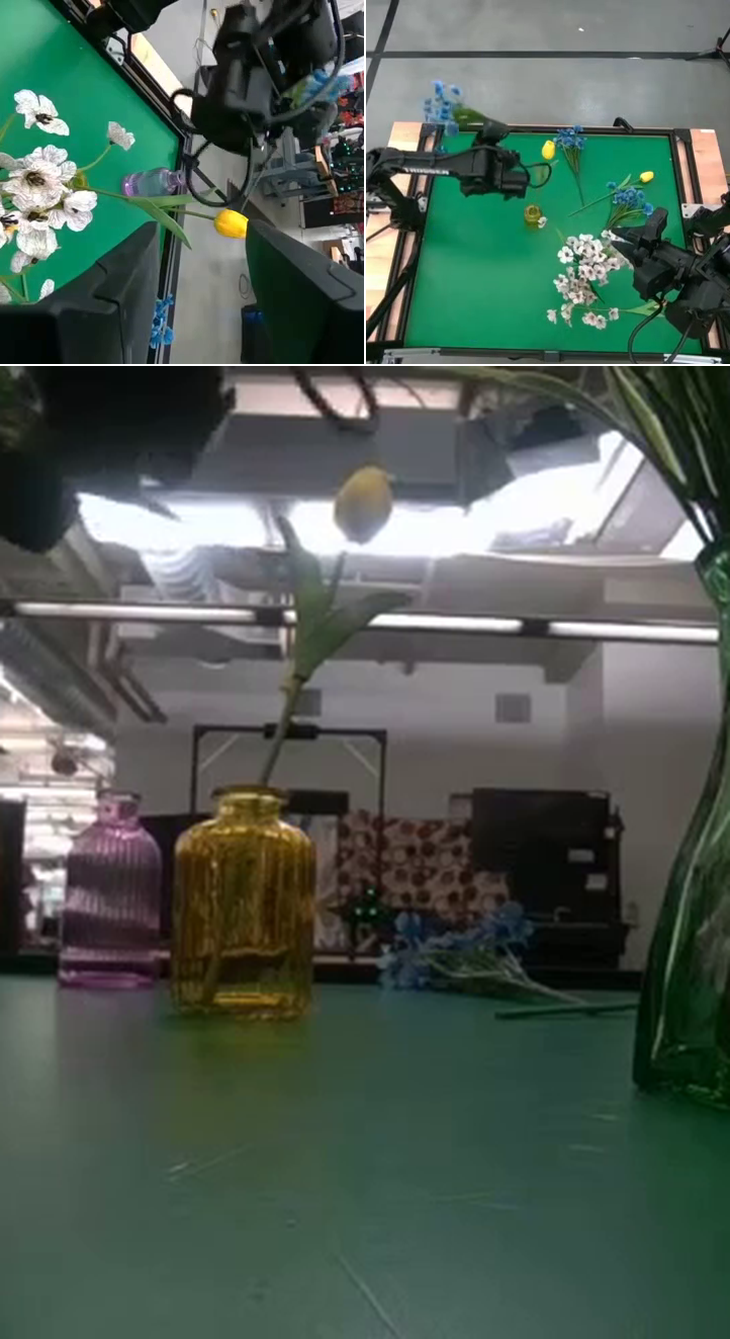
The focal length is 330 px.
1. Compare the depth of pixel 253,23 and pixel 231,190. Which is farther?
Of pixel 253,23 and pixel 231,190, the more remote from the camera is pixel 231,190.
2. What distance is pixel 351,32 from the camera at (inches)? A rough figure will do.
As far as I can tell, pixel 351,32 is 163 inches from the camera.
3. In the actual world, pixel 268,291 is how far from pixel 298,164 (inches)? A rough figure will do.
Taking depth into account, pixel 268,291 and pixel 298,164 are 150 inches apart.
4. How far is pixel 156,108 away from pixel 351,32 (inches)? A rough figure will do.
The direct distance between pixel 156,108 and pixel 351,32 works out to 169 inches.
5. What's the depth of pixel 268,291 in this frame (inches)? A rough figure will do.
Looking through the camera, pixel 268,291 is about 4 inches away.
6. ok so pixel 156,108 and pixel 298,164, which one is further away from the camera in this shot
Of the two, pixel 156,108 and pixel 298,164, the farther is pixel 298,164.
